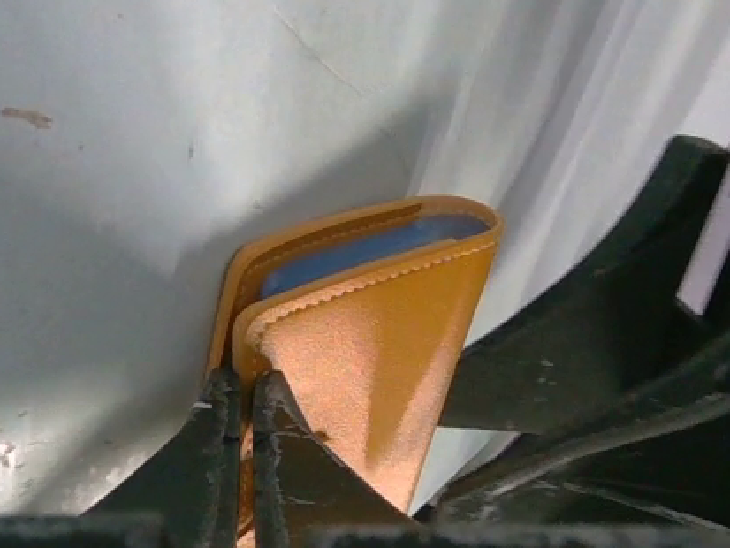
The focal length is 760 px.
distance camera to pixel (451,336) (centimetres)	18.5
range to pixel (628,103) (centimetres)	30.5
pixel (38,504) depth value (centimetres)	12.5
